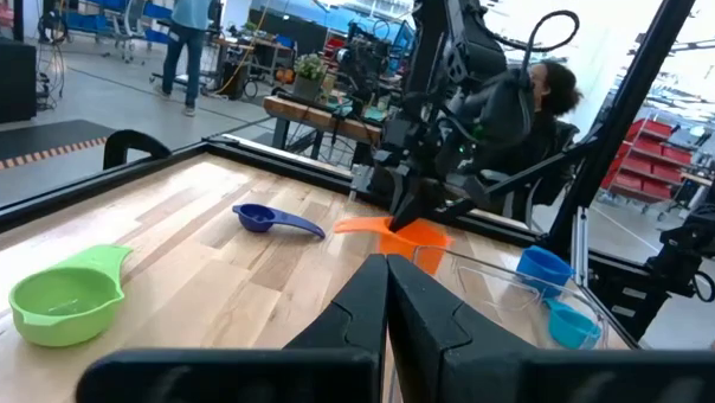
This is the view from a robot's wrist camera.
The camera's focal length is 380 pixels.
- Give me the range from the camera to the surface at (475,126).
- 45.5 centimetres
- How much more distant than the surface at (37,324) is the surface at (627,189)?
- 414.7 centimetres
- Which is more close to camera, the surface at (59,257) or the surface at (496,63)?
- The surface at (59,257)
